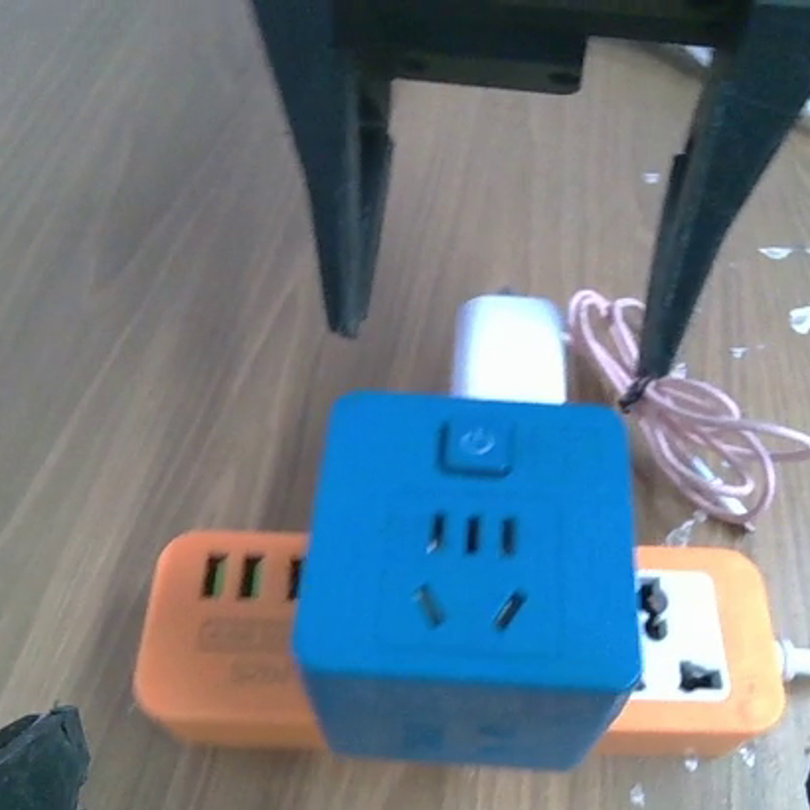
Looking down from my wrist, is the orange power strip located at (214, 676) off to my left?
yes
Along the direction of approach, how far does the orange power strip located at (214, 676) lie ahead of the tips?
7.6cm
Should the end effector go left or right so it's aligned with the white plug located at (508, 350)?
right
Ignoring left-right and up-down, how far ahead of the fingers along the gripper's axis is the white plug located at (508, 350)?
10.4cm
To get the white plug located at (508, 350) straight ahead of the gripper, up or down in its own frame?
up
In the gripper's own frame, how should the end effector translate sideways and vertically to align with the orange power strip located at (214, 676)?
5.4cm to the left and 5.0cm down
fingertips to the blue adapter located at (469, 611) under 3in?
yes
